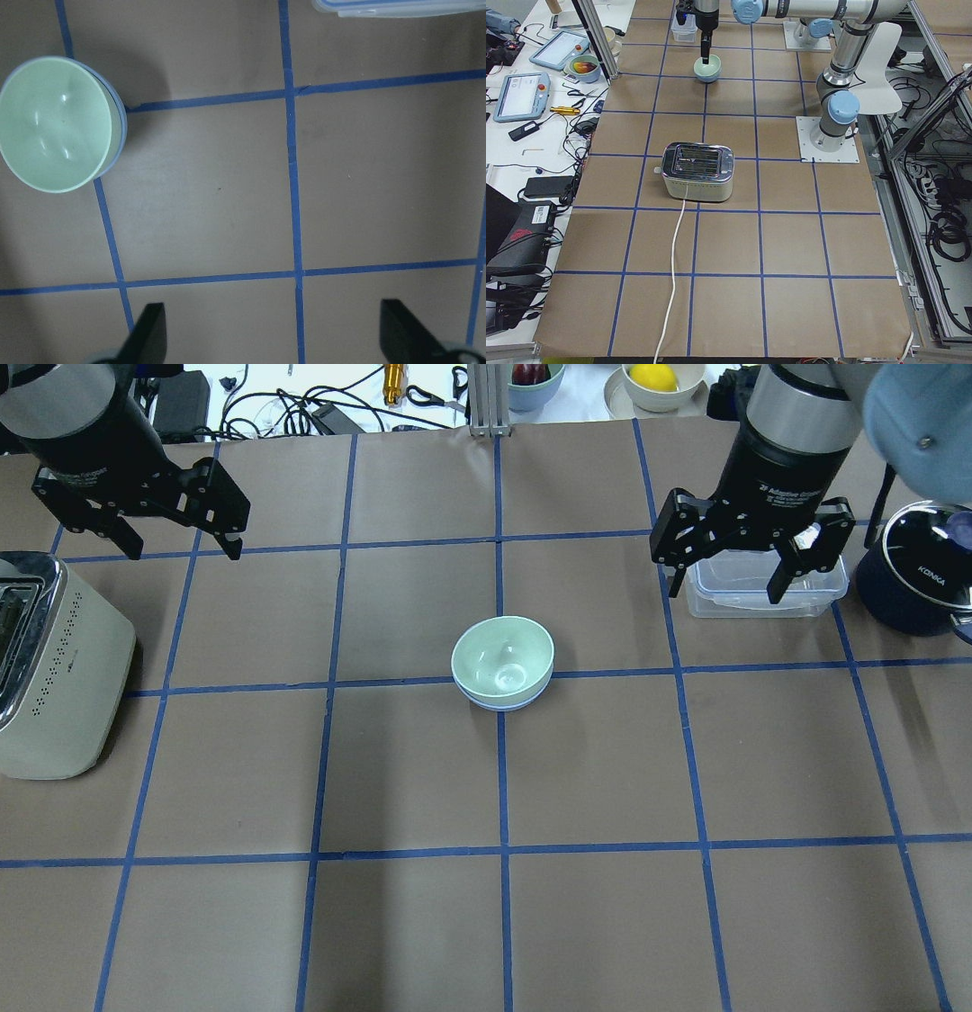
Up or down in the image to point at the green bowl at (57, 125)?
up
The green bowl at (57, 125), relative to the gripper: left side or right side?
left
What forward advance puts the fingertips level with the green bowl at (57, 125)?
0.261 m
